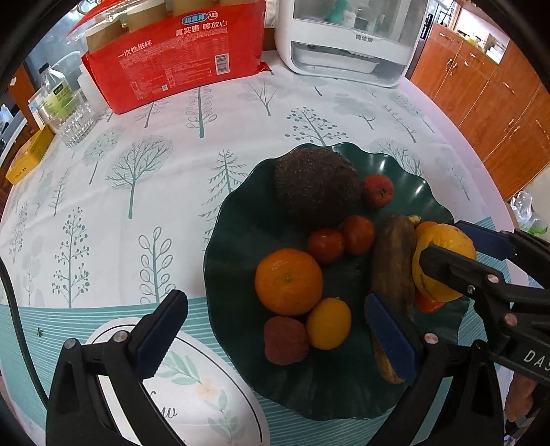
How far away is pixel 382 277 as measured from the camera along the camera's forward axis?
134mm

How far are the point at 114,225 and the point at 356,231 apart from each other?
232 millimetres

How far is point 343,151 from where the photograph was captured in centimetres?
19.0

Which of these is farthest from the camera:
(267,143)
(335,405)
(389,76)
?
(389,76)

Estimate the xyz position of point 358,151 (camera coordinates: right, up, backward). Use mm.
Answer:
(85, 82, -191)

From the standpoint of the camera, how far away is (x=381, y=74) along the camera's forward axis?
294 millimetres

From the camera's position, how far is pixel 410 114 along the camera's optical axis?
0.280 meters

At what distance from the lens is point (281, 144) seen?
0.223 metres

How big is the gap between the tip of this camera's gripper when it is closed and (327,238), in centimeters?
5.1

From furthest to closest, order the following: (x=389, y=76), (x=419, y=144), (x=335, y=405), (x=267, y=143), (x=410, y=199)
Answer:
(x=389, y=76) → (x=419, y=144) → (x=267, y=143) → (x=410, y=199) → (x=335, y=405)

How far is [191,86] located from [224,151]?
0.185 m

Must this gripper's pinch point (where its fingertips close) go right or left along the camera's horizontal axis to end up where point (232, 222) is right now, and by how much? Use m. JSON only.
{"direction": "left", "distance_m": 0.031}

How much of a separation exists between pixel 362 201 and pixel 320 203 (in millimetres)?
69

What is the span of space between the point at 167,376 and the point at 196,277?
0.092m

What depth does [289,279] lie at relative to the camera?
0.412 ft

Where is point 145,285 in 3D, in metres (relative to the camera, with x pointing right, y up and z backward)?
(-0.113, -0.047, -0.157)

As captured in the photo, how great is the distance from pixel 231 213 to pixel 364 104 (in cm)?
28.7

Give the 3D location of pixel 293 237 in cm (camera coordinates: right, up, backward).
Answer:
(1.6, -0.4, -17.1)

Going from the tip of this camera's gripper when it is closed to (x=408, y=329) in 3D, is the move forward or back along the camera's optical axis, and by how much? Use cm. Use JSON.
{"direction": "back", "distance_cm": 6.2}

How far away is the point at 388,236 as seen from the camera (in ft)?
0.476

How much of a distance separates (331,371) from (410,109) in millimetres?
432

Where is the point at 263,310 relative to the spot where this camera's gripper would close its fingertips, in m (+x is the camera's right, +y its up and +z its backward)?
(-0.007, -0.021, -0.013)

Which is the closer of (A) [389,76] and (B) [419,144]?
(B) [419,144]

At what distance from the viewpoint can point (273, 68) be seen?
12.29 inches

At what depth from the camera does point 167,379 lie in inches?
4.97

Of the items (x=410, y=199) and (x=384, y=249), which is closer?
(x=384, y=249)
